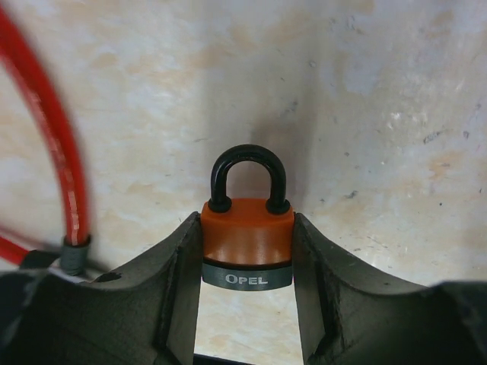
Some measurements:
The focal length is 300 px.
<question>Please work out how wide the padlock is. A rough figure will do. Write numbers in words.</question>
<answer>Four centimetres</answer>
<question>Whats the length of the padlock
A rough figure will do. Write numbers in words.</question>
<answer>Six centimetres</answer>
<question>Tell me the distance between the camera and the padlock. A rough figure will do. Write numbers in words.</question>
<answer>Twelve centimetres</answer>
